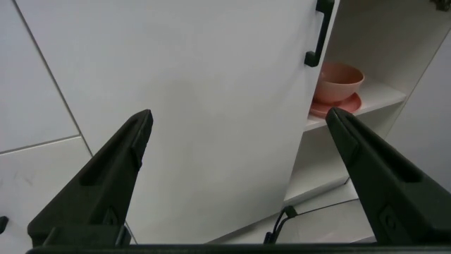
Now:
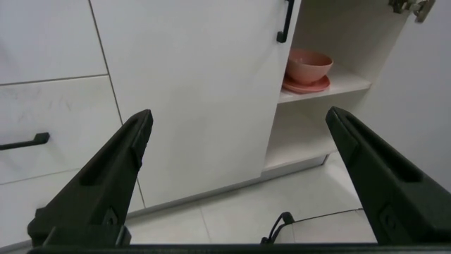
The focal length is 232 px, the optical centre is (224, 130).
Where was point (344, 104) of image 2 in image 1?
[372, 121]
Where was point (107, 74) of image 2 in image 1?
[78, 134]
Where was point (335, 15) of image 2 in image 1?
[356, 15]
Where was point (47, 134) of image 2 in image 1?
[5, 218]
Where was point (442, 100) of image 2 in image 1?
out of view
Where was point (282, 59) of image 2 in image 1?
[310, 85]
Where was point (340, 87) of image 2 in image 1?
[370, 103]
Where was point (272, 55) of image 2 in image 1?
[299, 79]
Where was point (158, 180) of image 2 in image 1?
[161, 237]
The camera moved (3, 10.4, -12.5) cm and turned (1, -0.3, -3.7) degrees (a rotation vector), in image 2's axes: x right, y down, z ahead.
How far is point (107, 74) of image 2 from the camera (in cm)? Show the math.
Match in image 1: (78, 134)
Lens distortion: small
Corrected for the turn = (78, 134) rotated by (-1, 0.3, 3.7) degrees = (80, 129)
Disparity in y = 129 - 74 = 55 px
Pixels from centre = 129 - 130 = -1 px
Depth = (focal length × move down - pixels from centre × move ahead) / disparity = (232 × 10.4 - (-1) × (-12.5)) / 55 = (2412.8 - 12.5) / 55 = 2400.3 / 55 = 43.6 cm
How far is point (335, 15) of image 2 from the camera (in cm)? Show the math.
Match in image 1: (356, 15)
Lens distortion: small
Corrected for the turn = (356, 15) rotated by (-1, 0.3, 3.7) degrees = (364, 28)
Disparity in x = 364 - 335 = 29 px
Pixels from centre = 364 - 224 = 140 px
Depth = (focal length × move right - pixels from centre × move ahead) / disparity = (232 × 3 - 140 × (-12.5)) / 29 = (696 - (-1750)) / 29 = 2446 / 29 = 84.3 cm
